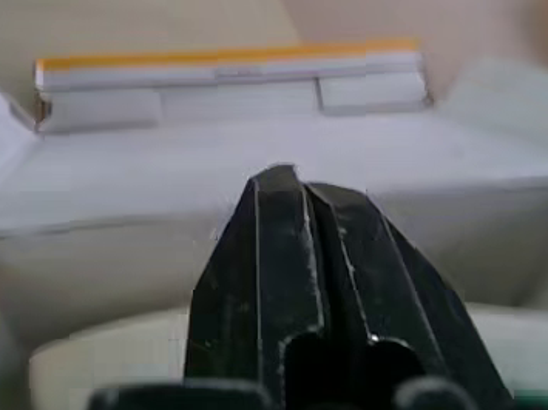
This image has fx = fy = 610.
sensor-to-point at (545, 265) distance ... 21 centimetres
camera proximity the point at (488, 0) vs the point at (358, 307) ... the point at (358, 307)
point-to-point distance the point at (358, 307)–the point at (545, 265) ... 17 centimetres
